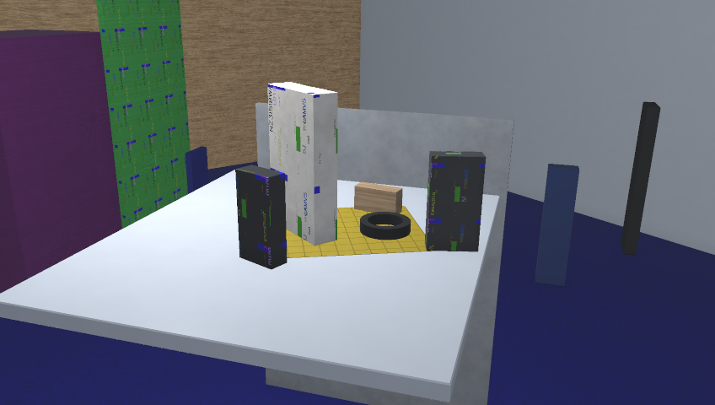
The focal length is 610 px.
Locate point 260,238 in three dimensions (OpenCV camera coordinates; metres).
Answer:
(-0.176, 0.065, 1.106)

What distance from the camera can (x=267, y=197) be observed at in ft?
3.501

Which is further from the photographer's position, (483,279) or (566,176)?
(566,176)

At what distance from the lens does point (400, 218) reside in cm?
131.5

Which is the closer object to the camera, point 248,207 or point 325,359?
point 325,359

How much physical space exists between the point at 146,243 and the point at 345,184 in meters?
0.579

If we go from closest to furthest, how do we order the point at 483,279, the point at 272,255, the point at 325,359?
the point at 325,359 → the point at 272,255 → the point at 483,279

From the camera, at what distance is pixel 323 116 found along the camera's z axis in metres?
1.148

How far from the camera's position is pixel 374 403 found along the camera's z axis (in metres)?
2.066

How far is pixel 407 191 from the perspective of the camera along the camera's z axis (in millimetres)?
1572

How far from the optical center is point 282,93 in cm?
121.5

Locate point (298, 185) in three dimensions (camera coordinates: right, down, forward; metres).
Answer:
(-0.119, -0.035, 1.227)

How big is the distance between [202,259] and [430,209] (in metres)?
0.440

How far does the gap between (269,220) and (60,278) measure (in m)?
0.373

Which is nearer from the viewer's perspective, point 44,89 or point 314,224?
point 314,224

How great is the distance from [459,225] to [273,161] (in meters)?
0.412

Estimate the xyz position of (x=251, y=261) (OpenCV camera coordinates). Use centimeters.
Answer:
(-19.6, 11.0, 113.8)

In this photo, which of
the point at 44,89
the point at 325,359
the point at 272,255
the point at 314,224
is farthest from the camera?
the point at 44,89

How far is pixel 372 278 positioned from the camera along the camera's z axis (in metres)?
1.078

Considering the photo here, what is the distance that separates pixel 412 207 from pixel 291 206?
0.325 meters

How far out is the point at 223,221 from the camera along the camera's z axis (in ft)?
4.411

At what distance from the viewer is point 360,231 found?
4.238 ft

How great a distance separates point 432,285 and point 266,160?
0.987 m
